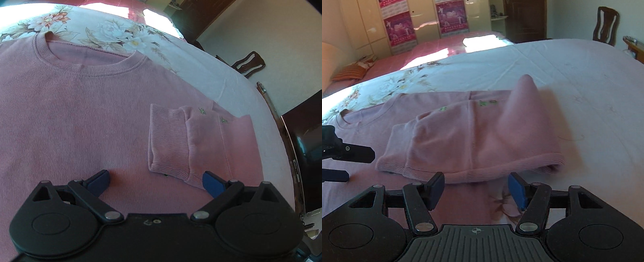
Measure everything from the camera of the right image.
pixel (x=515, y=134) depth (from camera): 21 cm
z offset pixel (x=510, y=47) from the bed at (x=583, y=83): 18 cm
Distance (the bed at (x=583, y=83), pixel (x=510, y=47)): 27 cm
